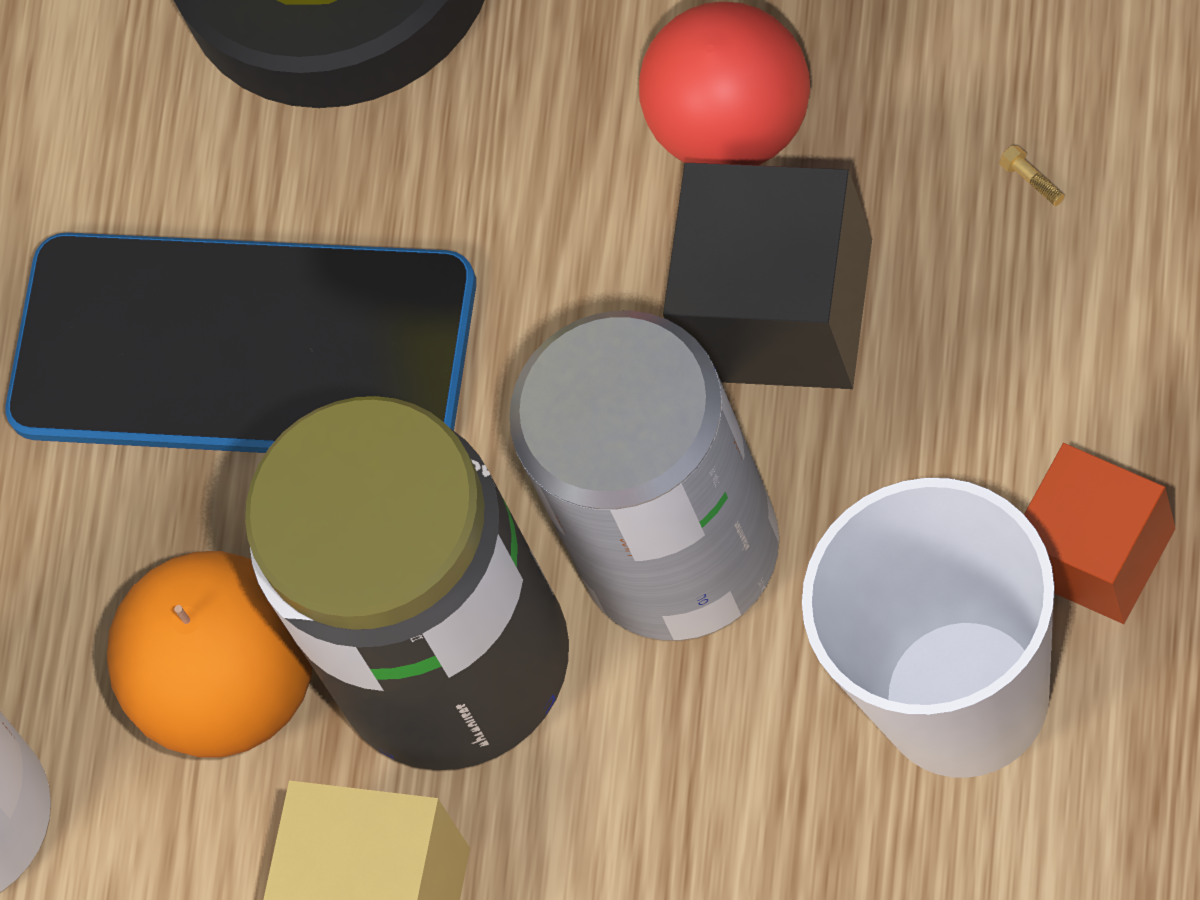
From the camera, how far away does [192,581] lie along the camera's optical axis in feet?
5.812

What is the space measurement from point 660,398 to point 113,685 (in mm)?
216

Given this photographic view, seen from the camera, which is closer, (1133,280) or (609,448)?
(609,448)

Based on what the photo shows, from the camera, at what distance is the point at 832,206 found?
178.7 centimetres

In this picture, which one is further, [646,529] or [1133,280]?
[1133,280]

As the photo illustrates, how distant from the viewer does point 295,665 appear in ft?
5.826

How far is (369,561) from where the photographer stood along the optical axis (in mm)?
1676

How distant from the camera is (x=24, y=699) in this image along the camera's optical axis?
183.3 centimetres

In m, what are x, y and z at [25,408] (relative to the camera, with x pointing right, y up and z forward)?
(-0.193, 0.014, 1.865)

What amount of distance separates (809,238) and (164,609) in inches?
9.37

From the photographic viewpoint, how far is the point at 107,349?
1868 millimetres

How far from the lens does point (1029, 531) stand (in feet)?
5.548

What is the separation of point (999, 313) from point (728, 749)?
172 mm

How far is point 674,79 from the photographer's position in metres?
1.817

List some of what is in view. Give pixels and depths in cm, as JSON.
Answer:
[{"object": "bolt", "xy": [1029, 173], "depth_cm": 183.1}, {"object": "phone", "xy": [229, 337], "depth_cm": 186.1}]

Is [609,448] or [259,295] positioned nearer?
[609,448]

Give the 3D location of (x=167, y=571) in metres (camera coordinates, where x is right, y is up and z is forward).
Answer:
(-0.138, -0.039, 1.779)

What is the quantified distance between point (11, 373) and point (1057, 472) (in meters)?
0.364
